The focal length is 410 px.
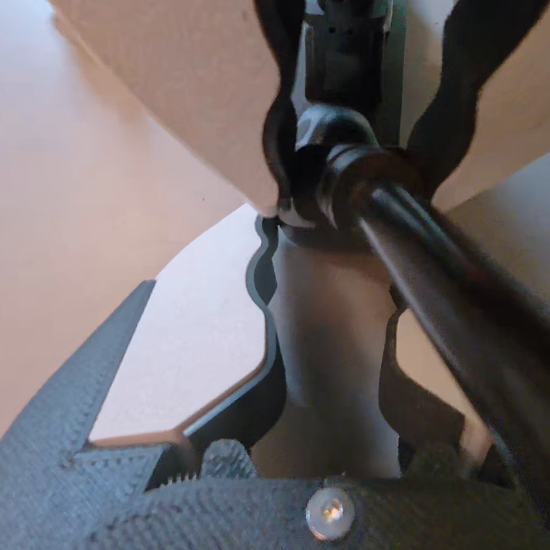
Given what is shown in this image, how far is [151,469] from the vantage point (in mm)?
64

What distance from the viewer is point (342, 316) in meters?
0.143

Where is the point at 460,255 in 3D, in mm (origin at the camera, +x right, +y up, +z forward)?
(24, 3, 49)

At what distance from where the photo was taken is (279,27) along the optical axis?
42 millimetres

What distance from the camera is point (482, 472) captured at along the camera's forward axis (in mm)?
63

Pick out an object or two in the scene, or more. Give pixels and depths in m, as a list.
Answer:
- grey power strip (394,65): 0.149 m
- round black plug (321,170): 0.075 m

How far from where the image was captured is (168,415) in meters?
0.071

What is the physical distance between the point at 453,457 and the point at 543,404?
0.080 ft

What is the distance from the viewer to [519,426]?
0.040 meters

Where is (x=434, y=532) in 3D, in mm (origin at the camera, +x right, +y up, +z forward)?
(20, -30, 49)

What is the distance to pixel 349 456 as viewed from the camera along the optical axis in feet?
0.449

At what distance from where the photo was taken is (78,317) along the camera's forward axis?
15.8cm
